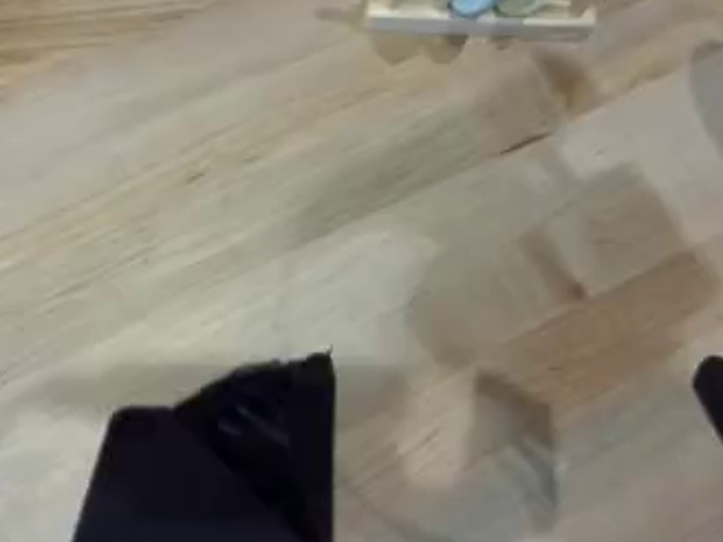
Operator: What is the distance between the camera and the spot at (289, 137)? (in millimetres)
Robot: 421 mm
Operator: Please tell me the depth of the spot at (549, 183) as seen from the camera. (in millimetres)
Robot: 441 mm
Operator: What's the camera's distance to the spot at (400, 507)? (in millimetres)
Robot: 387 mm
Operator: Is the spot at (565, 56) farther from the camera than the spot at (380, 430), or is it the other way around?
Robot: The spot at (565, 56)
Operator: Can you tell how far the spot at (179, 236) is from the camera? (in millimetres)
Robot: 399 mm
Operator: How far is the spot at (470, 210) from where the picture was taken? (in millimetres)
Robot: 430 mm
